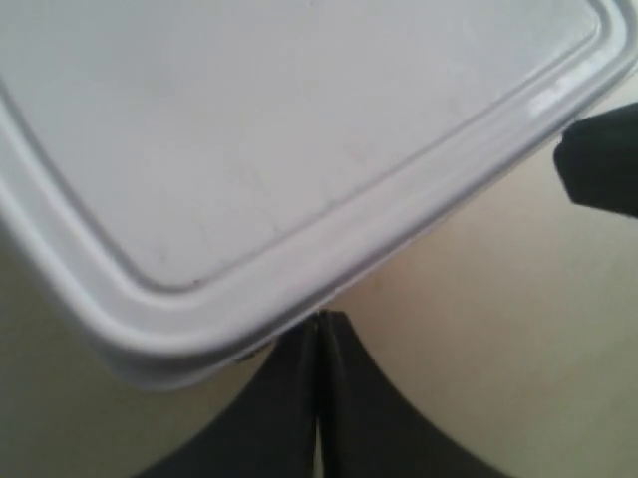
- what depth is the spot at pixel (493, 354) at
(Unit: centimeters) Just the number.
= 17.4
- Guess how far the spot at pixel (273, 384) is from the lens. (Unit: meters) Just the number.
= 0.083
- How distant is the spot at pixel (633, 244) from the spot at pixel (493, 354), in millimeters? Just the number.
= 79
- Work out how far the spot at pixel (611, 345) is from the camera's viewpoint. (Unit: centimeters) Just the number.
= 18.3
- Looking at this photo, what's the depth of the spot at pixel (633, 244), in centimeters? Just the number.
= 20.0
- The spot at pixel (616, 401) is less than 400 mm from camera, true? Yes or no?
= yes
